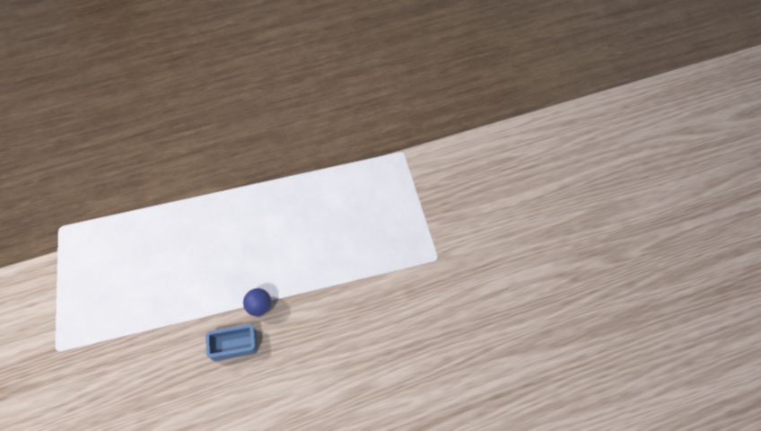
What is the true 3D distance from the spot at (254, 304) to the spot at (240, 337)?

5.8 cm

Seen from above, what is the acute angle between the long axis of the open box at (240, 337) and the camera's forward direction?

82 degrees

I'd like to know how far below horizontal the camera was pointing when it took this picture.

62 degrees

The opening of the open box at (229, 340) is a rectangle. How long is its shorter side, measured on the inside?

2.9 cm

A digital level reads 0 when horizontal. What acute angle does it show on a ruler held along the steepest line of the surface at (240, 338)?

0 degrees

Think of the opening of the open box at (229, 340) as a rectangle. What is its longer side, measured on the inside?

6.1 cm

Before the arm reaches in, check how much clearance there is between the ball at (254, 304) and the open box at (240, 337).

1.4 cm

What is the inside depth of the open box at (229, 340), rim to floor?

1.8 cm

